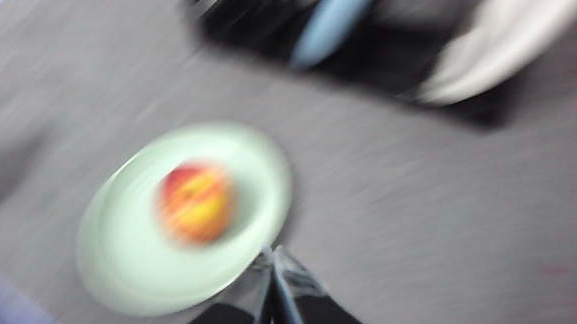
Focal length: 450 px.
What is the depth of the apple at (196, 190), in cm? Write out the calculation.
True size: about 7.4 cm
Edge pixels: (196, 162), (196, 242)
Size in the image = 242 - 162 = 80 px
Distance from the camera = focal length * true size / size in the image = 450 * 7.4 / 80 = 41.6 cm
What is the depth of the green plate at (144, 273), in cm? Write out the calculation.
True size: about 23.9 cm
Edge pixels: (99, 299), (265, 138)
Size in the image = sqrt((265 - 99)^2 + (299 - 138)^2) = 231 px
Distance from the camera = focal length * true size / size in the image = 450 * 23.9 / 231 = 46.6 cm
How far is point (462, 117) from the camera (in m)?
0.480
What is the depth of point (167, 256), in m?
0.441
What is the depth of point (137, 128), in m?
0.558
